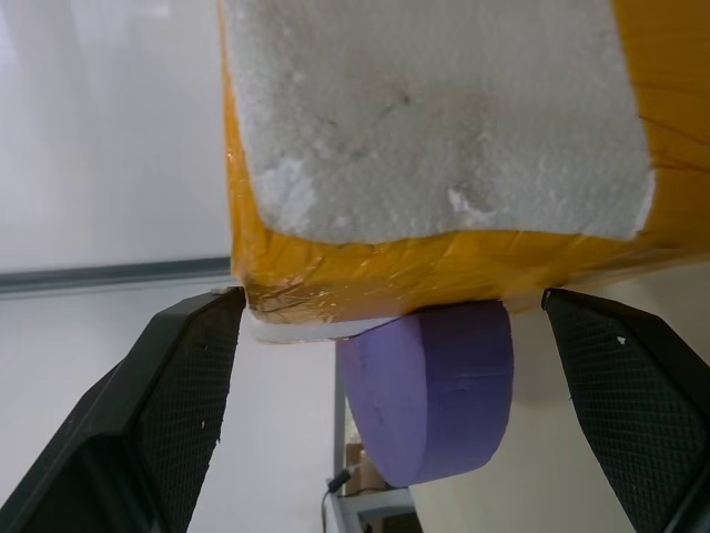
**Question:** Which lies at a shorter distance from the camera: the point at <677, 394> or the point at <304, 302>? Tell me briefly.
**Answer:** Should be the point at <677, 394>.

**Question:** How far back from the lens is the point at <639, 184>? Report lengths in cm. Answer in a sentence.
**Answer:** The depth is 6.2 cm.

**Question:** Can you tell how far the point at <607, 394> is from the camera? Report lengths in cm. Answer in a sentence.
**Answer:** The depth is 7.6 cm.

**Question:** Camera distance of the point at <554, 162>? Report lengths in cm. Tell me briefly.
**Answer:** Approximately 6.1 cm.

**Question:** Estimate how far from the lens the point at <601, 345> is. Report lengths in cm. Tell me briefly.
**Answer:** Around 7.6 cm.

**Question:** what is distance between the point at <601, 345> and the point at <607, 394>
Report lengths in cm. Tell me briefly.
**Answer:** 0.9 cm or so.

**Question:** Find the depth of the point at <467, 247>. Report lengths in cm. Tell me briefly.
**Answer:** About 6.4 cm from the camera.

